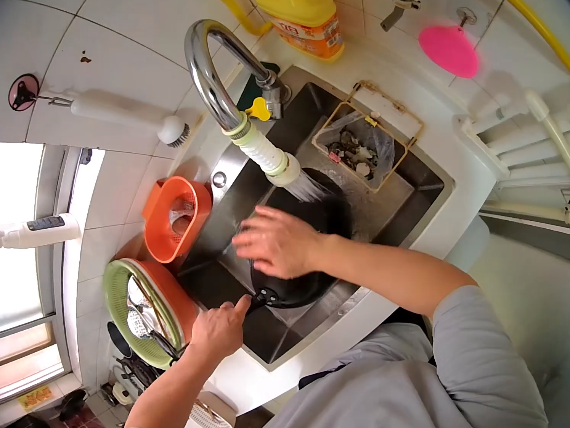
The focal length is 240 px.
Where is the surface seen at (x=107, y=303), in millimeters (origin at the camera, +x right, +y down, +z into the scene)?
(-549, 276, 537)

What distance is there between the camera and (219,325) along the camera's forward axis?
1.111 ft

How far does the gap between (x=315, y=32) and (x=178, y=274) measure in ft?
2.15

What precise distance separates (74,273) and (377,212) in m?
0.84

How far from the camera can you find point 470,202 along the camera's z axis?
0.37 meters

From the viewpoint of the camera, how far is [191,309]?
0.56 meters

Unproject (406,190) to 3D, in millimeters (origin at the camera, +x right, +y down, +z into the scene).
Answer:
(328, -65, 574)

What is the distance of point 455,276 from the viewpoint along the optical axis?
257 mm

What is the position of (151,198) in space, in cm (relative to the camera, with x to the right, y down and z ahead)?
(-32.7, -3.9, 51.1)

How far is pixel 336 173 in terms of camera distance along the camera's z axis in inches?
25.33

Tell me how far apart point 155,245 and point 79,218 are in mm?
221

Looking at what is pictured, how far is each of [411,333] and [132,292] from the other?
0.70 metres

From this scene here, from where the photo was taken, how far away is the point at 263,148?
0.831ft

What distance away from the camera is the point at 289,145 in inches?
28.43

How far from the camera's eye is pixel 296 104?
614 mm

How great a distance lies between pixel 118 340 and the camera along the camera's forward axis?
58.2 cm
